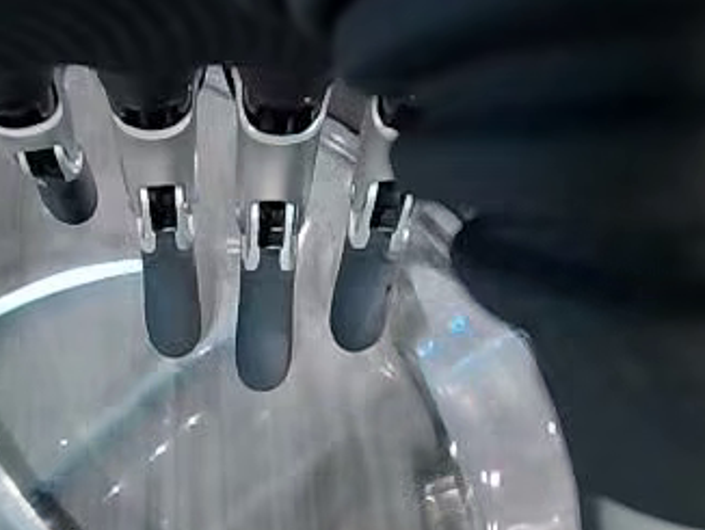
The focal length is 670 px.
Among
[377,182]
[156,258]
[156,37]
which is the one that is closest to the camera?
[156,37]

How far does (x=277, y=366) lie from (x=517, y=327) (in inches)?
4.08

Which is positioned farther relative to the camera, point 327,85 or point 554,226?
point 327,85

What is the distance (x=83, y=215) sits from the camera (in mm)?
155

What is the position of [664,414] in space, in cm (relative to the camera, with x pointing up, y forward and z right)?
(-1.4, 6.7, 2.8)

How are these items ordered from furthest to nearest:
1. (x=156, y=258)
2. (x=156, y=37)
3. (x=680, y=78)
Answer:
(x=156, y=258) → (x=156, y=37) → (x=680, y=78)

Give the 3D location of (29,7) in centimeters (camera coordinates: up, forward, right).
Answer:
(2.8, 7.4, -3.6)

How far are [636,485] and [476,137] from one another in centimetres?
3.9

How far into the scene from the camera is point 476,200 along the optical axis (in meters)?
0.07

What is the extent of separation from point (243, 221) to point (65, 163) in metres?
0.04

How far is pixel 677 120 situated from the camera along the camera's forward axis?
2.16 inches

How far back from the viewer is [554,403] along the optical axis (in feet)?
0.26

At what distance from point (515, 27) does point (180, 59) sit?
0.136 ft

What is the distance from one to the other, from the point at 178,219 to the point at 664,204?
4.16 inches

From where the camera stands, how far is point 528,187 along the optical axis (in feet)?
0.21

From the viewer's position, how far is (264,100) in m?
0.11

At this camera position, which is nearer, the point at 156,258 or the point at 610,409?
the point at 610,409

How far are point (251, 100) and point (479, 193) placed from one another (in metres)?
0.05

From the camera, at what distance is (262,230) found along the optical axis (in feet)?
0.45

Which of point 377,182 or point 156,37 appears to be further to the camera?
point 377,182

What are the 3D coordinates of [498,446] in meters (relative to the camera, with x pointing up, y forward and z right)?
(-0.054, 0.201, 0.042)

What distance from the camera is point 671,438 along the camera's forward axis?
0.221 feet

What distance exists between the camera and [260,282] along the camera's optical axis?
0.15 metres
